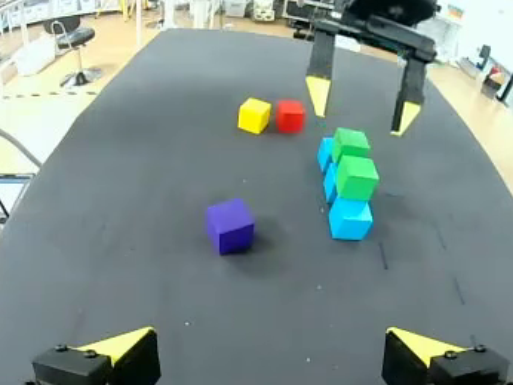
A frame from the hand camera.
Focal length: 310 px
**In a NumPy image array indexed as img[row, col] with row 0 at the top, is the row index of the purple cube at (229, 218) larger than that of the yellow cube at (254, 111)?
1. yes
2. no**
1. yes

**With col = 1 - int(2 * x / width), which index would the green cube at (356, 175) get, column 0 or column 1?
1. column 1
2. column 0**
2. column 0

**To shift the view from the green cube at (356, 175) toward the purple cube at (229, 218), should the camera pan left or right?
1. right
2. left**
2. left

